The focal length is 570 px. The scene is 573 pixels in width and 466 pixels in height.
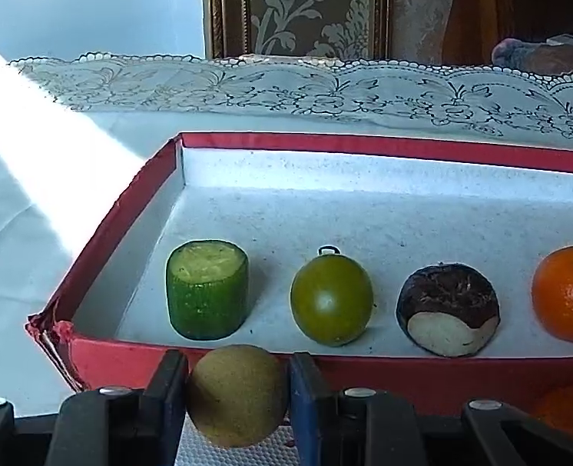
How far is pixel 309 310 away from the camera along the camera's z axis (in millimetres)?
215

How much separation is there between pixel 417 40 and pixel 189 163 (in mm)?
1016

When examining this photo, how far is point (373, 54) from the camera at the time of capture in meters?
1.088

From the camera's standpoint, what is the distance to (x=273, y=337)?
0.230m

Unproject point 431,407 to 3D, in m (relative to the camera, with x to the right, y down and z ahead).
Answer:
(0.048, 0.057, 0.179)

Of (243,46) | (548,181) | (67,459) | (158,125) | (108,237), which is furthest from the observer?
(243,46)

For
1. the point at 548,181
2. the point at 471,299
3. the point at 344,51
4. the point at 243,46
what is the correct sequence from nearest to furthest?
the point at 471,299
the point at 548,181
the point at 243,46
the point at 344,51

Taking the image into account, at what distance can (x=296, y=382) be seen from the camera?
0.424 feet

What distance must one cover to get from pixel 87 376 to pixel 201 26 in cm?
77.2

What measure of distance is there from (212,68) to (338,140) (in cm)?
32.6

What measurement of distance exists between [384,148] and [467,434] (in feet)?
0.855

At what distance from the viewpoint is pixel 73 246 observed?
0.289 meters

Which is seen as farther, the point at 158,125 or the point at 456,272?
the point at 158,125

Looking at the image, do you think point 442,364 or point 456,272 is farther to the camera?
point 456,272

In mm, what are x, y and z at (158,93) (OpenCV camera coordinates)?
(-123, -136, 537)

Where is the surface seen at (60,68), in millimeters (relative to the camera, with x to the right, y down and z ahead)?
(-273, -202, 643)

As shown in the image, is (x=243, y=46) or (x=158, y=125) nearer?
(x=158, y=125)

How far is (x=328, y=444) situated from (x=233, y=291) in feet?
0.406

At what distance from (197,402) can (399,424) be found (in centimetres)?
6.3

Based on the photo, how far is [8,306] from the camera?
9.48 inches

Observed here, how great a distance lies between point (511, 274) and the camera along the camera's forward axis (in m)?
0.270

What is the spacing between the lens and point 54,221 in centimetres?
31.2

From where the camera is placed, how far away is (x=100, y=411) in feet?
0.304
